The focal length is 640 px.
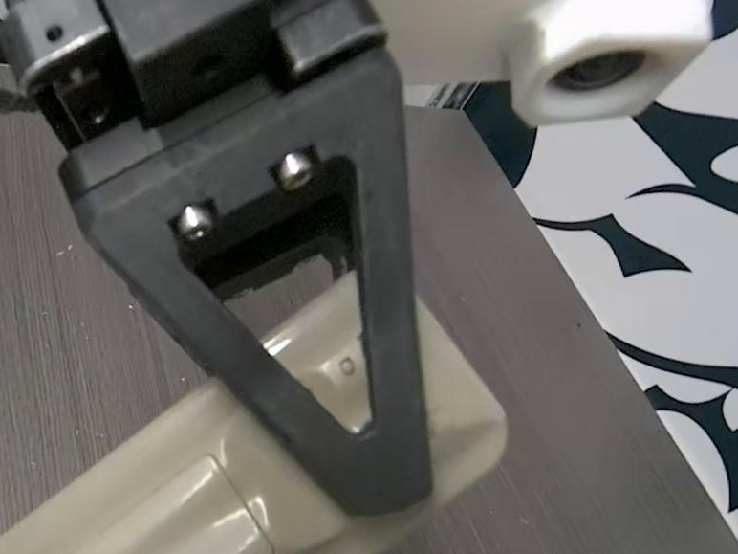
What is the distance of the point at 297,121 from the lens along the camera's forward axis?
0.12 metres

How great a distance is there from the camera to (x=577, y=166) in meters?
0.81

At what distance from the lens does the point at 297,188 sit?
130 millimetres

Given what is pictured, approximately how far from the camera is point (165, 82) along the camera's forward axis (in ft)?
0.37

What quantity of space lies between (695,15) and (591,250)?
650 mm

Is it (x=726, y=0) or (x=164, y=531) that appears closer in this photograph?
(x=164, y=531)

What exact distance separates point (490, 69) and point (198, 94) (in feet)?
0.27

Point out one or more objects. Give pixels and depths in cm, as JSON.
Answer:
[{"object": "remote control", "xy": [198, 544], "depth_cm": 12.2}]

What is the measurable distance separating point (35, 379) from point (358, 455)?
1.129 ft

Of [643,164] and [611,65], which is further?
[643,164]

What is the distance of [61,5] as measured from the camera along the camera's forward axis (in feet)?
0.34

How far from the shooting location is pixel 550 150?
836mm

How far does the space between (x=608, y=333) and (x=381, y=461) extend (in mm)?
685

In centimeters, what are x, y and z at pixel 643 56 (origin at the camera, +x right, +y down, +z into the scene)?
(5.5, -4.4, 16.7)

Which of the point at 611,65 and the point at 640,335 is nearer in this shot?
the point at 611,65

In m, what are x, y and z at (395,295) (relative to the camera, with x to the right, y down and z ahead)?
(0.003, 0.004, 0.130)

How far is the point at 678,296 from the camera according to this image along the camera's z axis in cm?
72.4

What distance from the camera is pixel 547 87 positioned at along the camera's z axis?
0.566ft
